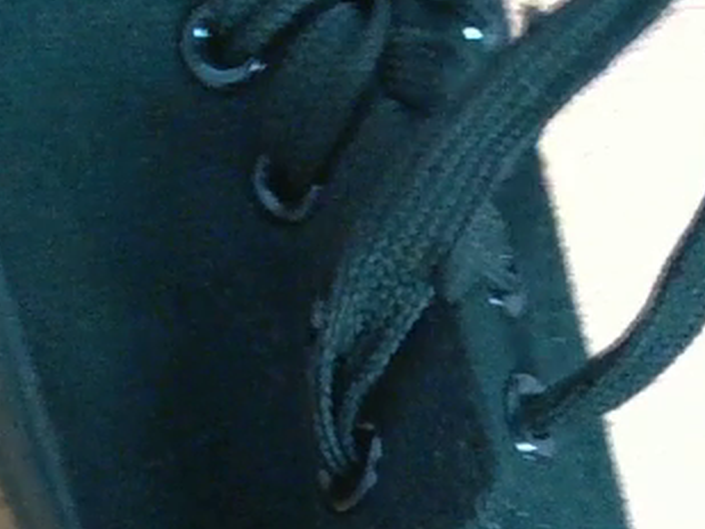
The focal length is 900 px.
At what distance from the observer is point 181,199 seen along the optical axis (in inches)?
4.63

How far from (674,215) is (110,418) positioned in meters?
0.163

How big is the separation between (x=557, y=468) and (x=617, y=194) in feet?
0.422

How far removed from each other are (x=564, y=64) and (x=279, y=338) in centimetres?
4.7

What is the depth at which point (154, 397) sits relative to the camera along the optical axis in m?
0.111

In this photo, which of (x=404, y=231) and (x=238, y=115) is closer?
(x=404, y=231)

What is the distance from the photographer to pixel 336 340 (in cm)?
9.0

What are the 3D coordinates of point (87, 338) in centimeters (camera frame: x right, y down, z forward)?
(-3.3, 0.9, 10.9)

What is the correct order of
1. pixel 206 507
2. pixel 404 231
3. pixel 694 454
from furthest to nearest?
pixel 694 454
pixel 206 507
pixel 404 231

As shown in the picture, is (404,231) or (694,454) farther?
(694,454)

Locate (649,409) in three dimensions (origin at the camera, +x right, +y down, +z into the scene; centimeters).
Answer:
(7.0, 3.5, 21.2)

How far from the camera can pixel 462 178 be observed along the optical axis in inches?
3.50

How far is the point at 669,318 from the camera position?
0.097 meters

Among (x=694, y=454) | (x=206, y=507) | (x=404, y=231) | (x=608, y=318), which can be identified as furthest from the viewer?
(x=694, y=454)

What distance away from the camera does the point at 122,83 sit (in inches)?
4.60

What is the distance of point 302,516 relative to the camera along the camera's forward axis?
3.99 inches

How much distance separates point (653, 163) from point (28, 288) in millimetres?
163

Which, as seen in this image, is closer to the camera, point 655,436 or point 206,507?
point 206,507

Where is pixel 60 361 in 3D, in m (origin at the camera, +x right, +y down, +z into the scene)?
(-0.035, 0.012, 0.106)

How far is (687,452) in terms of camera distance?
0.725ft

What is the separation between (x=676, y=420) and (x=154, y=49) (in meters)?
0.160

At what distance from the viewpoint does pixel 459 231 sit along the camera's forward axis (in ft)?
0.291

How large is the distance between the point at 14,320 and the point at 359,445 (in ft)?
0.145
